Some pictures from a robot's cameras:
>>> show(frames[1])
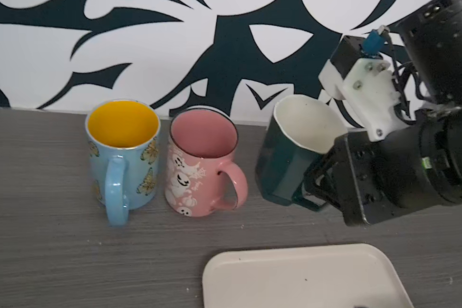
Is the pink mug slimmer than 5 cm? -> no
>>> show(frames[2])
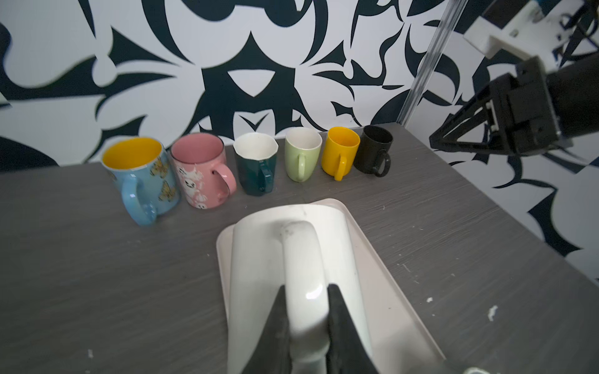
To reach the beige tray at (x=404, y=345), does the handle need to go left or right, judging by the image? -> right
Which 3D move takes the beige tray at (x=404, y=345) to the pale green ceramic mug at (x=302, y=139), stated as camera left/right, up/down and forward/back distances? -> 15.4 cm to the left, 32.1 cm up and 18.8 cm forward
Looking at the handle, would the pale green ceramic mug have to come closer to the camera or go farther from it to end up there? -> closer
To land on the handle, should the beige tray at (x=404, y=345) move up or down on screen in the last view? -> up
